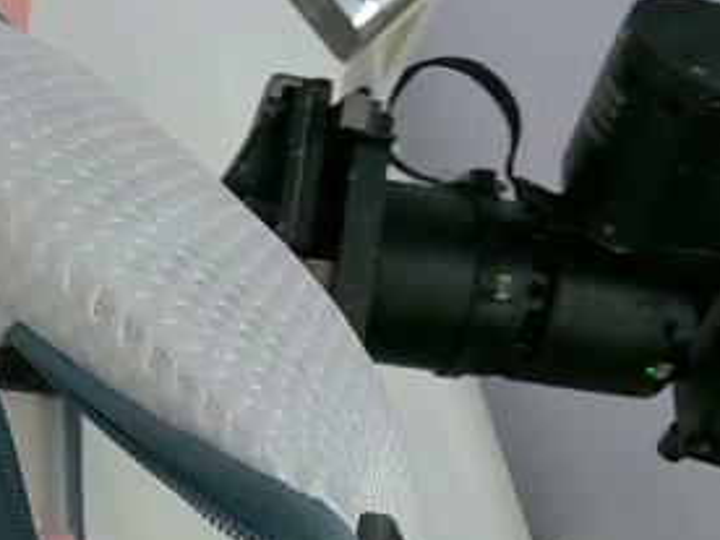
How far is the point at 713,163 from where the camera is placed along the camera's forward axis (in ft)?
0.905

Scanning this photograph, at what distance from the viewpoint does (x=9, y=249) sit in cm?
12.2

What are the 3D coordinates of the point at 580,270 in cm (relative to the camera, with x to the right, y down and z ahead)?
(6.5, 0.1, 30.3)

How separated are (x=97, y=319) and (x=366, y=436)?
0.037 m

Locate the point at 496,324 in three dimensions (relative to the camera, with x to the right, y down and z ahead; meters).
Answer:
(0.040, 0.017, 0.303)

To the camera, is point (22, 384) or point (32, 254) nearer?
point (32, 254)

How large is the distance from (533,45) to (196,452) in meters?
0.754

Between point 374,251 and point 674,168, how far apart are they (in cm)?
8.3

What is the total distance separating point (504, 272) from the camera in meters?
0.301

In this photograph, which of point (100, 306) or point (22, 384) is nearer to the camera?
point (100, 306)

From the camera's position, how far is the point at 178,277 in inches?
4.96

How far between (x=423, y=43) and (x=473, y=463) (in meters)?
0.350

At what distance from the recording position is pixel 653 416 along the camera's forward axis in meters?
0.782

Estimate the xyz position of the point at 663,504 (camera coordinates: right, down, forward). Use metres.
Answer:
(0.237, 0.183, 0.781)

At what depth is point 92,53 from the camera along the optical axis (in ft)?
1.745

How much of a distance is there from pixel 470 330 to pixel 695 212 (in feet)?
0.230

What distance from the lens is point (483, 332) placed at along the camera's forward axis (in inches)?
11.96

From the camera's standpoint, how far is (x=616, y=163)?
28.7 centimetres

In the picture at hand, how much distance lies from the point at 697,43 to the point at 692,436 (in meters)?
0.114

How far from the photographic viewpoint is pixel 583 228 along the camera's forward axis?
30.4 cm
